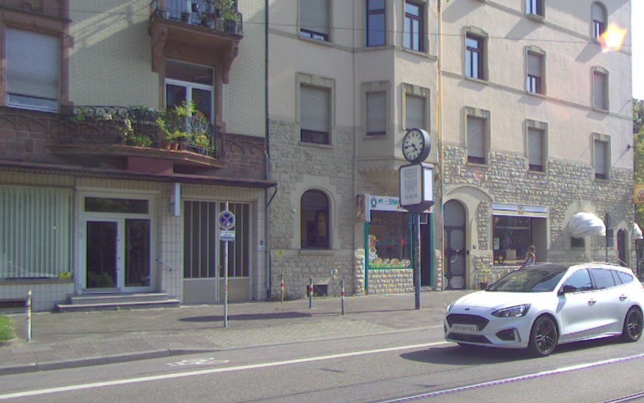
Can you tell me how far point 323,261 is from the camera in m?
19.9

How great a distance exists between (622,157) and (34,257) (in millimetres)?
27157

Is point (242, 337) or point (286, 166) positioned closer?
point (242, 337)

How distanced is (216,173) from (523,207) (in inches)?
564

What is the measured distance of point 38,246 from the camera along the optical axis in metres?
16.1

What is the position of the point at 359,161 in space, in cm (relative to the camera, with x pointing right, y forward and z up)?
(136, 2069, 136)

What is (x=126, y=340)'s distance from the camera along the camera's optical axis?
35.6ft

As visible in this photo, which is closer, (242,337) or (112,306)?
(242,337)

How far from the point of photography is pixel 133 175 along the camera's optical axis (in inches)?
680

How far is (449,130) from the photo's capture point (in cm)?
2331

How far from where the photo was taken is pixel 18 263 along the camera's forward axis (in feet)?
52.0

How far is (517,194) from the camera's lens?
24998 mm

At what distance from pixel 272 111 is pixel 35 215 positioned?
7463 mm

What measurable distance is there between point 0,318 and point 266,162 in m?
9.08

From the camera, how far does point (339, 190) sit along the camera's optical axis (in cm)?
2055

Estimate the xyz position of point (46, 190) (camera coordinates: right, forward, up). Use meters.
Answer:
(-7.16, 16.24, 0.24)

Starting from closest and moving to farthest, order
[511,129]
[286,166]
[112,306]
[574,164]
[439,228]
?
[112,306] < [286,166] < [439,228] < [511,129] < [574,164]

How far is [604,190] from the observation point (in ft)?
92.6

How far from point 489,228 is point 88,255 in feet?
50.4

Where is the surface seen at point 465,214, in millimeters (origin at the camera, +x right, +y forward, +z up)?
(5981, 23439, -506)

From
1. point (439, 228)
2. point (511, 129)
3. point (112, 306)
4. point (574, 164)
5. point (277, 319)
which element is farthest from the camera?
point (574, 164)

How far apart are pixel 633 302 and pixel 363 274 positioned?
37.5 feet
